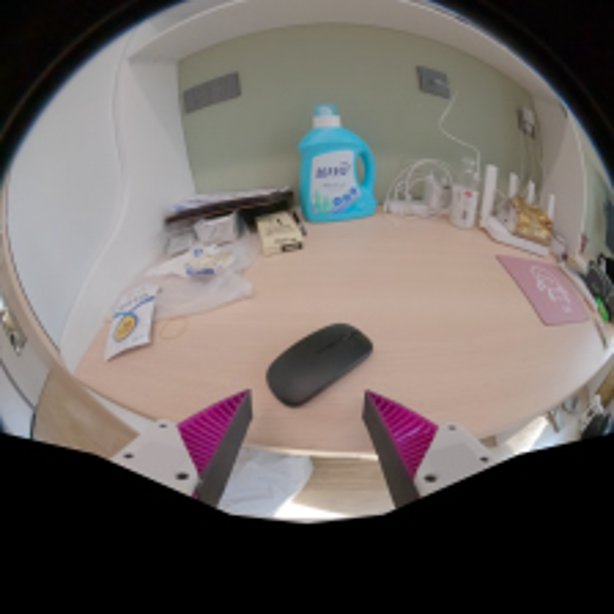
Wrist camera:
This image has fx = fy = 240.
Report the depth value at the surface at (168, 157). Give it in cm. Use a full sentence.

Seen from the camera, the surface at (168, 157) lies at a depth of 45.3 cm.

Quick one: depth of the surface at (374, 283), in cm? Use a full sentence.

From the lens, the surface at (374, 283) is about 33.5 cm away.

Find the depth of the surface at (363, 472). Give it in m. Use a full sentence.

From where the picture was taken, the surface at (363, 472) is about 0.839 m away.

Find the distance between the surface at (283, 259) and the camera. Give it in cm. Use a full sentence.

From the lens, the surface at (283, 259) is about 40.9 cm away.

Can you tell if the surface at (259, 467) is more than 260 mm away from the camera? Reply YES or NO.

YES

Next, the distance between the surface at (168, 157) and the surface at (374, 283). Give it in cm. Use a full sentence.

Measured point to point, the surface at (168, 157) and the surface at (374, 283) are 59.2 cm apart.

